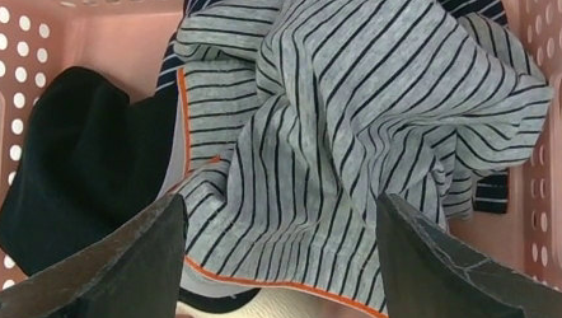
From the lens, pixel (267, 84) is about 21.2 cm away.
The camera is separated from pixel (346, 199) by 21.2 cm.
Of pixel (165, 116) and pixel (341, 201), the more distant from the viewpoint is pixel (165, 116).
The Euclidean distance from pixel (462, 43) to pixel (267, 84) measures 7.3 cm.
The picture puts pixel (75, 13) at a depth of 33.1 cm.
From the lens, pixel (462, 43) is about 19.3 cm away.
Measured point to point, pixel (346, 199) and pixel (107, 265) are 13.0 cm apart.
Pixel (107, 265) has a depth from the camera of 9.4 cm.
